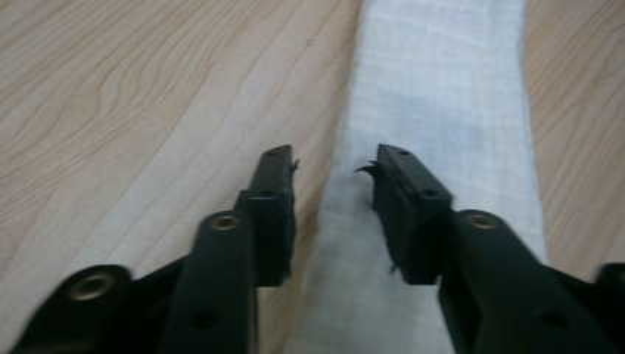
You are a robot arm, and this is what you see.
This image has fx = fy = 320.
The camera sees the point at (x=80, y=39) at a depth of 5.6 in.
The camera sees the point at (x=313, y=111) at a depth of 5.4 in.
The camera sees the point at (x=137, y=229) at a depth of 4.6 in.
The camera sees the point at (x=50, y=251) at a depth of 4.4 in.
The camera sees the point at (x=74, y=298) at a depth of 2.2 in.
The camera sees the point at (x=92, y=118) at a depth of 5.1 in.
